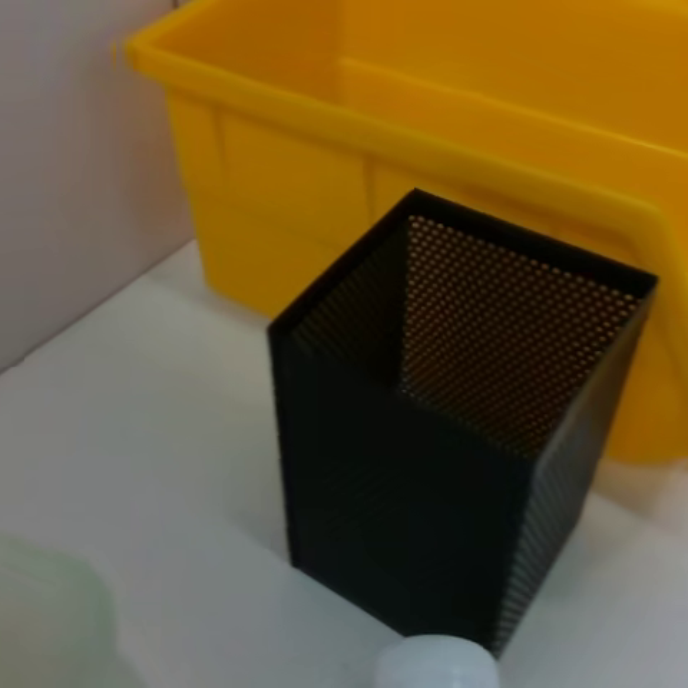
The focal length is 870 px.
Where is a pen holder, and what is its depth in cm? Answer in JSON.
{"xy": [457, 432], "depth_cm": 20.1}
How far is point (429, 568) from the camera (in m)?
0.25
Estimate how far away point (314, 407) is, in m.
0.23
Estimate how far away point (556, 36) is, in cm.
35.8
